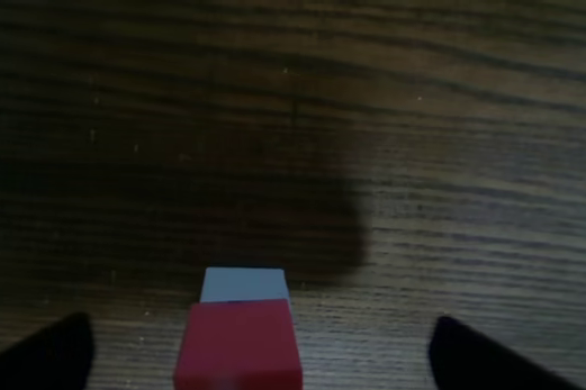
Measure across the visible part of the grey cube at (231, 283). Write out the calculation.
Real size ≈ 2.6 cm
Endpoints: (203, 285), (285, 281)
Apparent size = √((285 − 203)² + (285 − 281)²) = 82 px
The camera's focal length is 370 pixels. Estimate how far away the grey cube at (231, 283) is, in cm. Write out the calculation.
Distance = focal length × real size ÷ apparent size = 370 × 2.6 ÷ 82 = 11.7 cm
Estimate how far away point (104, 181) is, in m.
0.112
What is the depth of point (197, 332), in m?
0.086
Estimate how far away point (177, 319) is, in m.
0.125
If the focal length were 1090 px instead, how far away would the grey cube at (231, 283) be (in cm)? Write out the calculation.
Distance = focal length × real size ÷ apparent size = 1090 × 2.6 ÷ 82 = 34.6 cm
